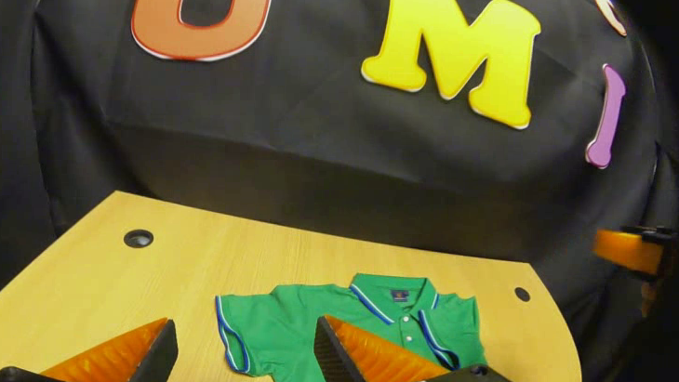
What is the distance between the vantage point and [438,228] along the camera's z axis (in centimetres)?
58.8

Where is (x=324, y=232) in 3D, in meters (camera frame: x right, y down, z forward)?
(-0.029, 0.093, 0.584)

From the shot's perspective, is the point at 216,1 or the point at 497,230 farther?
the point at 497,230

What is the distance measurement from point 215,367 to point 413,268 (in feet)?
1.341

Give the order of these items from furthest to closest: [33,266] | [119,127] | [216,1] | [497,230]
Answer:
[497,230] > [119,127] > [216,1] > [33,266]

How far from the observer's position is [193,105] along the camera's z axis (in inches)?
17.65

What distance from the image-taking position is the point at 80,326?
220 mm

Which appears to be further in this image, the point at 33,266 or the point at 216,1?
the point at 216,1

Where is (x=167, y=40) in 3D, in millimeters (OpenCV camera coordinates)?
(-273, -311, 394)

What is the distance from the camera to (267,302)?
0.366m

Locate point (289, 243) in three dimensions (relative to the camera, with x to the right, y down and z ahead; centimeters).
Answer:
(-8.8, 10.9, 52.4)

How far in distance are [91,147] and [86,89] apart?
0.148 meters

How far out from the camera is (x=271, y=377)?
0.875 feet

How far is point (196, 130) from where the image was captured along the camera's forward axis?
467 mm

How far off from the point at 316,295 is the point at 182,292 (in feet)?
0.632

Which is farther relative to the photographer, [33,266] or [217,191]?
[217,191]

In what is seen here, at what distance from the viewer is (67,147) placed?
17.42 inches

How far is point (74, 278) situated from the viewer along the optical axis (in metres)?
0.278

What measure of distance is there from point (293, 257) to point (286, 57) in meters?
0.381

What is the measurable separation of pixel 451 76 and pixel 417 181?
8.65 inches

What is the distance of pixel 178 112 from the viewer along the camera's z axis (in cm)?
45.0

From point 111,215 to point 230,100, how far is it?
0.339 metres

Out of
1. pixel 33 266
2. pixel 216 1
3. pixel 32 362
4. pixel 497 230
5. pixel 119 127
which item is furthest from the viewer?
pixel 497 230
